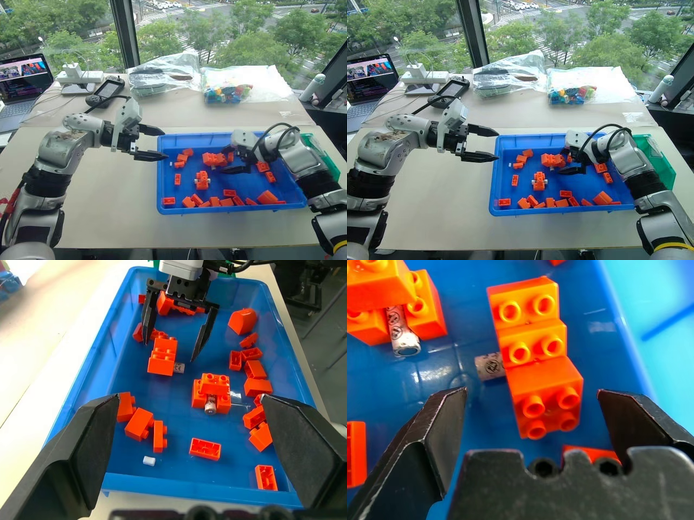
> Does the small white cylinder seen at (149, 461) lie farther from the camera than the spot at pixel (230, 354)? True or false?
False.
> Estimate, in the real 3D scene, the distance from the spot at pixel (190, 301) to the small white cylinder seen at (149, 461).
18.5 cm.
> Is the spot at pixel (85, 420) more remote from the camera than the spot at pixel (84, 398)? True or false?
False.
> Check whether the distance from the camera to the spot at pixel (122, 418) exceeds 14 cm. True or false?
True.
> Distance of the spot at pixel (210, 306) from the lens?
25.9 cm.
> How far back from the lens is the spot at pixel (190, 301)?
25.2 cm.
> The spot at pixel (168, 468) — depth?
20.6 cm.
